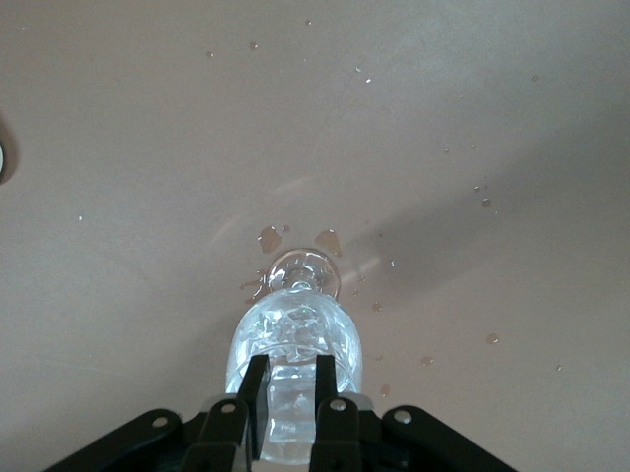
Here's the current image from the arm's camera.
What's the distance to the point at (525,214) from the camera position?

Approximately 35.9 cm

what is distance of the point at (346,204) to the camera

Approximately 35.6 cm

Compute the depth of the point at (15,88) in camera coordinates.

Approximately 33.7 cm

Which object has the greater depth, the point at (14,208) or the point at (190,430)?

The point at (14,208)

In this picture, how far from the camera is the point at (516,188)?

Approximately 35.4 cm

